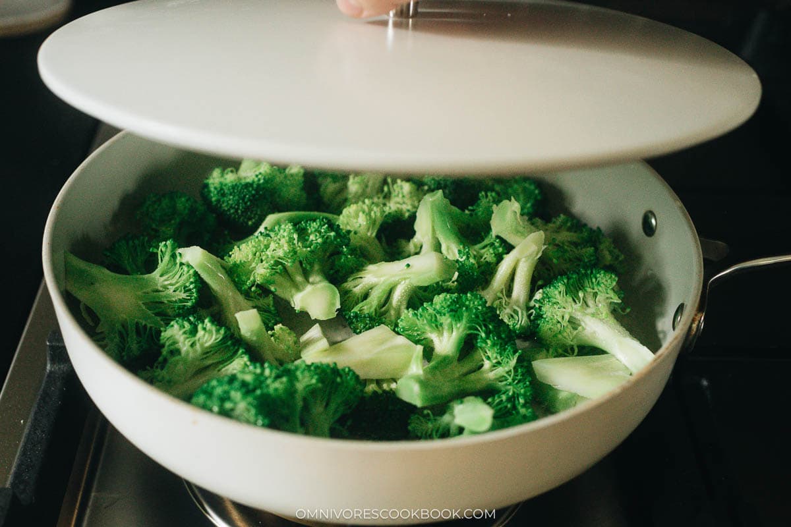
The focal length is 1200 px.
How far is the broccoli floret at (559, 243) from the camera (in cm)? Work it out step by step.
Opposite edges: (491, 228), (622, 266)
Physical size ≈ 6.8 cm
Size in pixels = √((622 − 491)² + (266 − 228)²) = 136 px
Depth = focal length × physical size / size in pixels = 1200 × 6.8 / 136 = 60.0 cm
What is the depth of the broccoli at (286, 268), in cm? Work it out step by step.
Opposite edges: (226, 264), (364, 264)
Physical size ≈ 6.4 cm
Size in pixels = 364 − 226 = 138 px
Depth = focal length × physical size / size in pixels = 1200 × 6.4 / 138 = 55.7 cm
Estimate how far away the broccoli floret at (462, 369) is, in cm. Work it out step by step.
Opposite edges: (396, 387), (532, 387)
Physical size ≈ 6.0 cm
Size in pixels = 532 − 396 = 136 px
Depth = focal length × physical size / size in pixels = 1200 × 6.0 / 136 = 52.9 cm
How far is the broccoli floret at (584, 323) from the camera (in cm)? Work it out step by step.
Opposite edges: (583, 269), (633, 374)
Physical size ≈ 5.4 cm
Size in pixels = √((633 − 583)² + (374 − 269)²) = 116 px
Depth = focal length × physical size / size in pixels = 1200 × 5.4 / 116 = 55.9 cm
